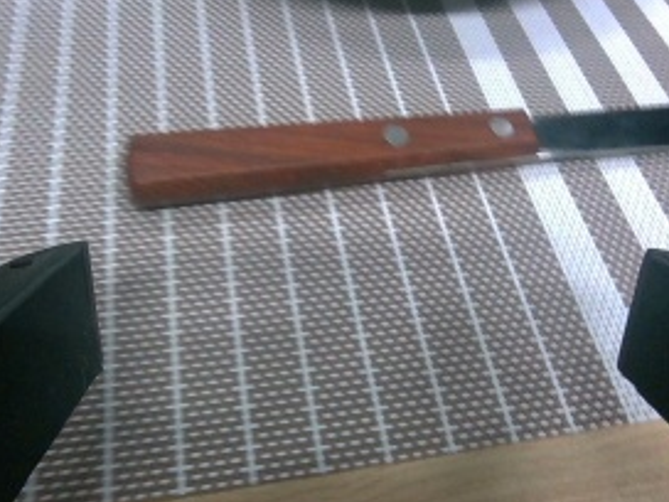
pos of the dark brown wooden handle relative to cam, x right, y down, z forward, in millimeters (-26, -18, 119)
